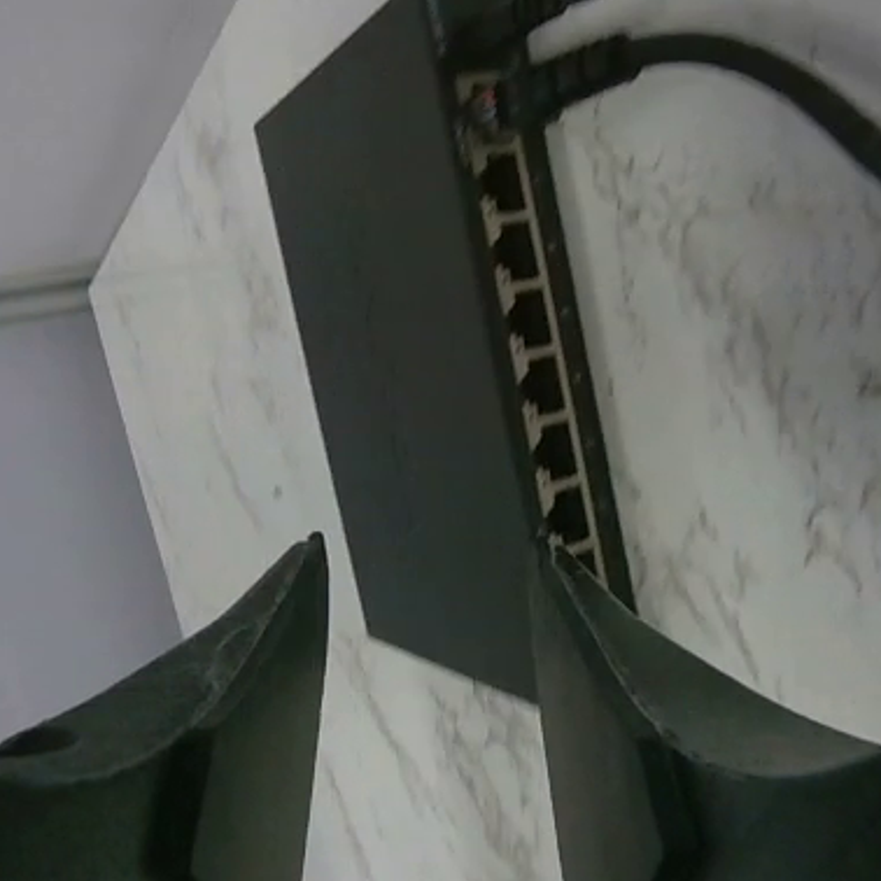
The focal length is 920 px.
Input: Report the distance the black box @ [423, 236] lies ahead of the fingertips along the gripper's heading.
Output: about 3.4 inches
